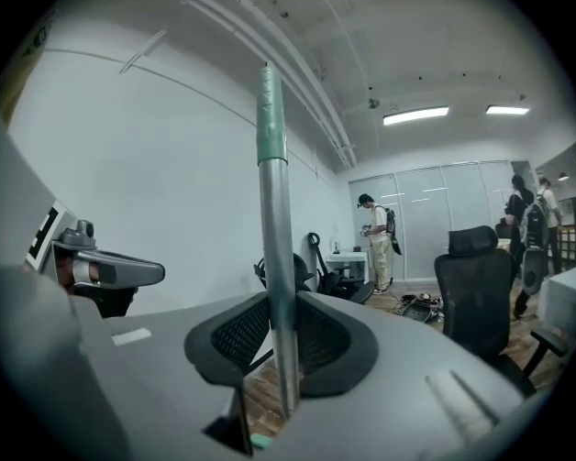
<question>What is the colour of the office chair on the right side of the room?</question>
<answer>Black</answer>
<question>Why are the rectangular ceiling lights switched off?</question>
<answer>The rectangular ceiling lights are in fact switched on.</answer>
<question>Is the person at pixel column 379, row 235 or is the spot at pixel column 276, row 270 the farther one from the camera?</question>
<answer>the person</answer>
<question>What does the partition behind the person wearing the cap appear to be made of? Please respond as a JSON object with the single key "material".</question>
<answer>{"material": "glass"}</answer>
